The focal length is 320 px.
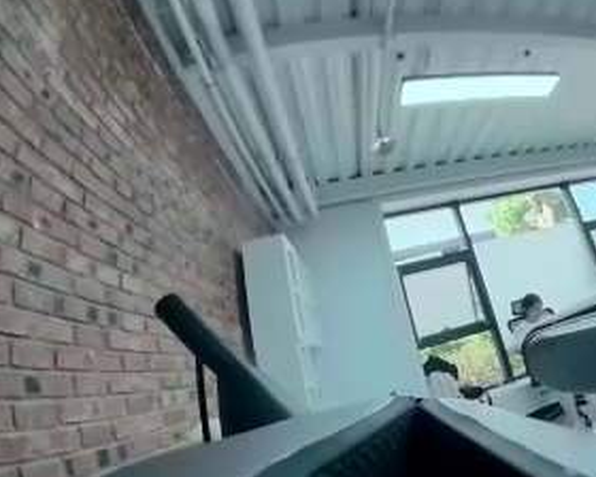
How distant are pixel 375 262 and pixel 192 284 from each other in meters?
2.134

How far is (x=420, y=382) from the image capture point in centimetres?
273.3

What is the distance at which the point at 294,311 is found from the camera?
6.173 ft

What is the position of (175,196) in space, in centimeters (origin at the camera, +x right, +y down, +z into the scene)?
(-53.5, -17.6, 144.6)

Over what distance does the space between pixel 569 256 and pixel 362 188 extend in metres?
2.768

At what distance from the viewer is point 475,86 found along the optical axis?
174.7cm

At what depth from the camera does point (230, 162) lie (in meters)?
2.377

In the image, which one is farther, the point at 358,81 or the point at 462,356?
the point at 462,356

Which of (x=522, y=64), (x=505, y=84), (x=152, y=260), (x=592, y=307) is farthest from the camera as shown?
(x=522, y=64)

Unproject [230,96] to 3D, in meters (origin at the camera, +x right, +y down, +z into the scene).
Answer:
(-0.417, -0.808, 1.858)

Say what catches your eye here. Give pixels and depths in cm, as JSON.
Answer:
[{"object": "lamp", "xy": [218, 377], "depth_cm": 44.9}]

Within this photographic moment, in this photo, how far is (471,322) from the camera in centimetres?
308.2

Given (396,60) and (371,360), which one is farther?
(371,360)

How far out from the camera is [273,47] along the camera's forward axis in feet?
5.521

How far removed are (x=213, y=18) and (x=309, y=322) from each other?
1.932 metres

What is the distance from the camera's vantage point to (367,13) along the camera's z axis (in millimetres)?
1671

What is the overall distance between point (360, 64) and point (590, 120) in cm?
289.7

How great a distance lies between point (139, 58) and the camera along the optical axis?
4.024 ft
